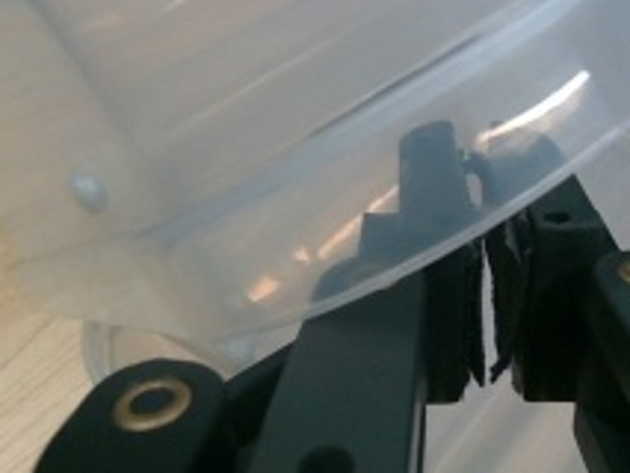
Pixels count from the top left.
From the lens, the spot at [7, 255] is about 34.1 cm away.
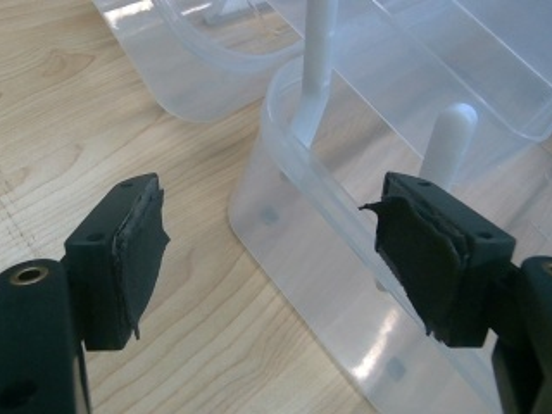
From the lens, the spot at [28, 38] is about 24.8 cm away.
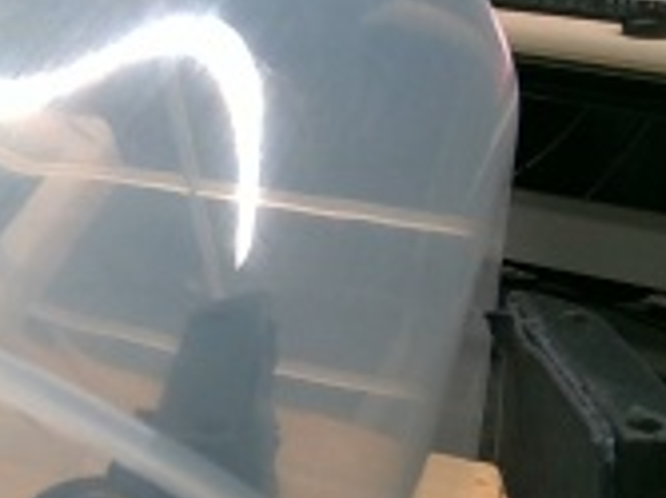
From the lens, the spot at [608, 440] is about 7.3 cm away.
